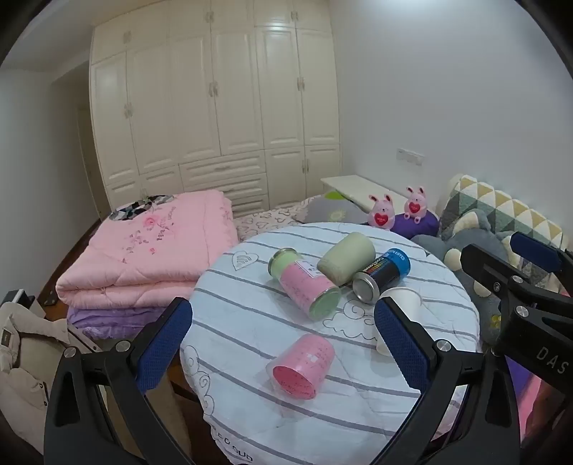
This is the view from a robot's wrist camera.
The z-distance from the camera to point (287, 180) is 7 feet.
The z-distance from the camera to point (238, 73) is 5 feet.
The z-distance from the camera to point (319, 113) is 6 feet.
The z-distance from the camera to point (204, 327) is 1 foot.
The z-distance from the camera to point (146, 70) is 4 feet.
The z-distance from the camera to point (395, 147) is 5 feet.
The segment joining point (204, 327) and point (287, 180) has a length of 6 feet.
